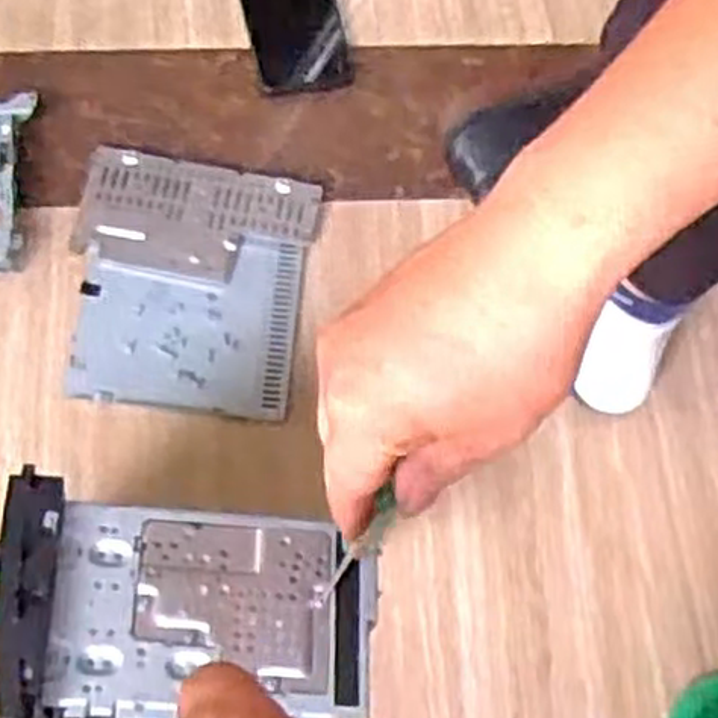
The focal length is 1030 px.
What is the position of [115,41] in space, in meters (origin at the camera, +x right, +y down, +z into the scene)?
(-0.201, -0.261, 0.856)

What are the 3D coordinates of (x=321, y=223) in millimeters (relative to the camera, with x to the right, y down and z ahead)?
(-29, -103, 798)

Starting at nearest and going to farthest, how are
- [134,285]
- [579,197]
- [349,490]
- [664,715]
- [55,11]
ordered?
[579,197] → [349,490] → [664,715] → [134,285] → [55,11]

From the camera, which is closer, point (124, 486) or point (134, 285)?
point (124, 486)

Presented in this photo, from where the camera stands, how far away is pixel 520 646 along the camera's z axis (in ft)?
2.215

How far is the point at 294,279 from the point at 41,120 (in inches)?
9.46

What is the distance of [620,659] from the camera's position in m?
0.683

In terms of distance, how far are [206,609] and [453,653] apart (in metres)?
0.236

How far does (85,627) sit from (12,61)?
0.537 meters

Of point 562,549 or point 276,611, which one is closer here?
point 276,611

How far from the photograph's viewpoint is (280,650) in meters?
0.477

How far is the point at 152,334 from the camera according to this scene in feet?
2.440

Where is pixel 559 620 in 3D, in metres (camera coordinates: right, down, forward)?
(0.132, 0.173, 0.689)

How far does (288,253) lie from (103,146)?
0.558 ft

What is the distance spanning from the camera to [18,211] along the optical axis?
0.774 metres

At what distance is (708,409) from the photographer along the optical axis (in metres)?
0.784

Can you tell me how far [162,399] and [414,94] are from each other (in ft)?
1.072

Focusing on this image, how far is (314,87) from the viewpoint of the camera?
2.804ft

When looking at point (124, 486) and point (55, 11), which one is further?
point (55, 11)

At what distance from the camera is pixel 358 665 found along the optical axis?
1.584ft

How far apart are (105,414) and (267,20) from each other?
382mm

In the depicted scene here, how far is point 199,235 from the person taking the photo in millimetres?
776

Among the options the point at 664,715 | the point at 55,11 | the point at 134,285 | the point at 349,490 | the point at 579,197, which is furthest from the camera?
the point at 55,11
